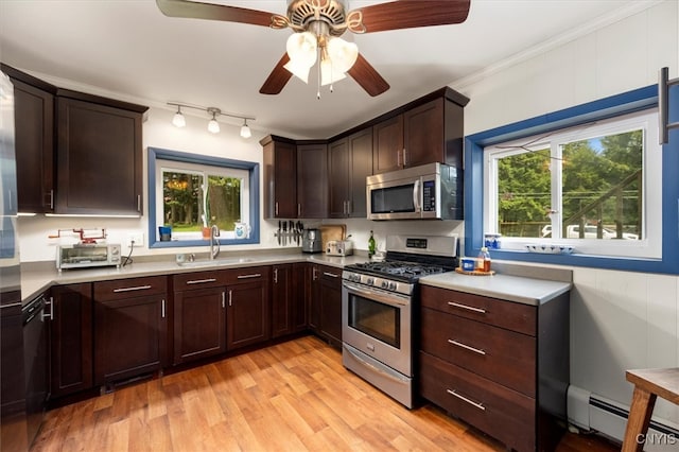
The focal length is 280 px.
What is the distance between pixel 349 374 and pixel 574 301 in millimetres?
1705

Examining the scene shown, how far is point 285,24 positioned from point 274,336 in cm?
265

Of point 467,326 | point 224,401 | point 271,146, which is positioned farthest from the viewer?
point 271,146

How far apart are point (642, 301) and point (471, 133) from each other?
1.51 metres

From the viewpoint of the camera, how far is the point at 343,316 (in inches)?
98.3

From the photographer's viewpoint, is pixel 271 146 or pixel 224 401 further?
pixel 271 146

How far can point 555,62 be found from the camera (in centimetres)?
184

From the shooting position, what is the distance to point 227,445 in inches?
63.1

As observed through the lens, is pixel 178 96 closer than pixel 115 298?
No

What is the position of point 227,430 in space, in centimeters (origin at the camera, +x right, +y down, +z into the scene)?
(-69, 125, 172)

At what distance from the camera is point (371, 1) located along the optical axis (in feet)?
4.99

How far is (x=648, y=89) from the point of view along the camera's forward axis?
150cm

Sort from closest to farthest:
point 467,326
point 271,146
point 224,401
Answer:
1. point 467,326
2. point 224,401
3. point 271,146

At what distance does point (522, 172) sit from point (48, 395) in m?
3.68

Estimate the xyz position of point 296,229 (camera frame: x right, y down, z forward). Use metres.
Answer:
(-0.56, 0.05, 3.69)

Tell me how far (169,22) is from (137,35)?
0.93 ft

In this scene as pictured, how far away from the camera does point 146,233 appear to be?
2703 mm

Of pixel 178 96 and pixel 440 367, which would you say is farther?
pixel 178 96

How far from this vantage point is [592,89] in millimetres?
1688

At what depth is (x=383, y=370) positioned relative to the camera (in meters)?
2.08

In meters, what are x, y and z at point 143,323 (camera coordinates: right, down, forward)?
(-1.54, 0.77, 2.21)

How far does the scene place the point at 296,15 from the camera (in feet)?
3.97

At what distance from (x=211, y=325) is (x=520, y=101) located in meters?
3.07
